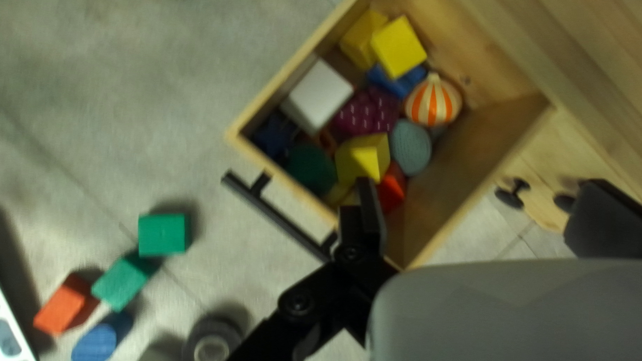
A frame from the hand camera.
will need to grip the striped ball, how wide is it
(Unit: m) Just the number. Answer: 0.045
What's the yellow cube located at <398, 48>'s width? (Unit: m) Just the number. Answer: 0.037
How far from the camera would you say the red block located at <68, 309> is? (Unit: m) Just the number. Answer: 0.316
Taking depth into account, what's the distance between the red block located at <68, 309> and the yellow block located at <355, 40>? (Unit: m) Just the number. Answer: 0.352
Kindly provide the distance between the drawer located at <507, 108> and the striped ball located at <433, 102>. (Unit: m) Just the number. Answer: 0.062
